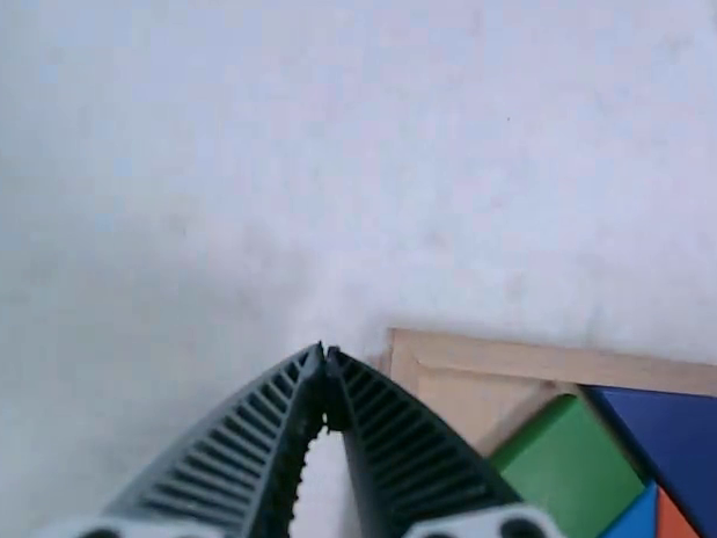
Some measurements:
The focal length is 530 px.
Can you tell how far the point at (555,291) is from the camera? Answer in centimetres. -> Approx. 15.3 cm
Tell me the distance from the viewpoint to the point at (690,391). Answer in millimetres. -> Approx. 156 mm
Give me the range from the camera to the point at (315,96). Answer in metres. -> Approx. 0.140 m
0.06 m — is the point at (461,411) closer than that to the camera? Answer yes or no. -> No
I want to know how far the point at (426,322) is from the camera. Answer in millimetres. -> Approx. 144 mm
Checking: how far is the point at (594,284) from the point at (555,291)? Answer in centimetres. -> Approx. 1.3 cm
